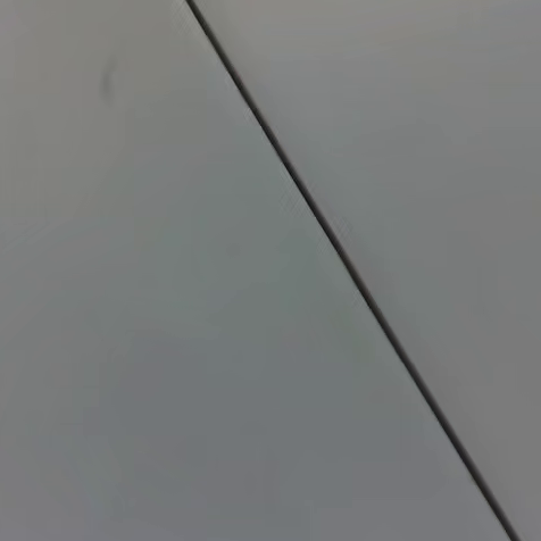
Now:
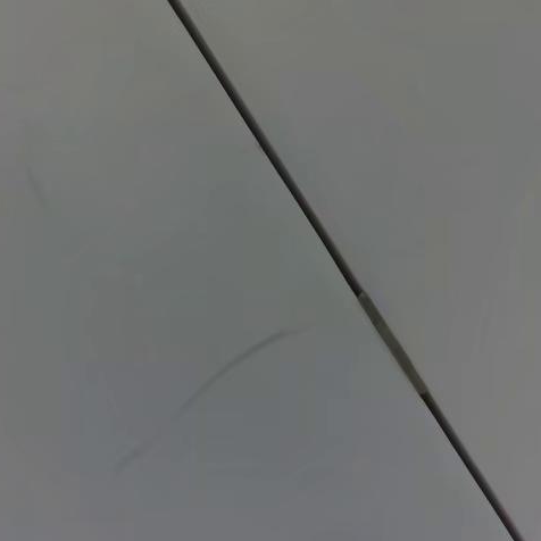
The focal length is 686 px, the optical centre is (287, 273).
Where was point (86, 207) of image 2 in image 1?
[309, 524]
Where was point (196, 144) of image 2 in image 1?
[409, 469]
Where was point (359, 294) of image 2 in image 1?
out of view
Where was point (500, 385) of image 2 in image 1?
out of view
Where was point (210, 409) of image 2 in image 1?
out of view
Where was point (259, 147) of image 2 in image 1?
[470, 475]
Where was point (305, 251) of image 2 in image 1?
out of view
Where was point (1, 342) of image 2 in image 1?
out of view
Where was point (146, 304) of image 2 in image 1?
out of view
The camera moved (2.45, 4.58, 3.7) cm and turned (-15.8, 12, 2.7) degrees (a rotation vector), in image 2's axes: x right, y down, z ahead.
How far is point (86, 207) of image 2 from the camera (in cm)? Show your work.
Match in image 1: (309, 524)
Lens distortion: small
Without the rotation = (309, 524) rotated by (15.8, -12, -2.7) degrees = (173, 328)
Parallax in y = 328 - 207 = 121 px
Pixels from centre = 328 - 273 = 55 px
Depth = (focal length * move down - pixels from centre * move ahead) / parallax = (686 * 4.58 - 55 * 3.7) / 121 = (3141.88 - 203.5) / 121 = 2938.38 / 121 = 24.3 cm
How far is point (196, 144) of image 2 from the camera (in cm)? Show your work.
Match in image 1: (409, 469)
Lens distortion: small
Without the rotation = (409, 469) rotated by (15.8, -12, -2.7) degrees = (266, 270)
Parallax in y = 270 - 144 = 126 px
Pixels from centre = 270 - 273 = -3 px
Depth = (focal length * move down - pixels from centre * move ahead) / parallax = (686 * 4.58 - (-3) * 3.7) / 126 = (3141.88 - (-11.1)) / 126 = 3152.98 / 126 = 25.0 cm
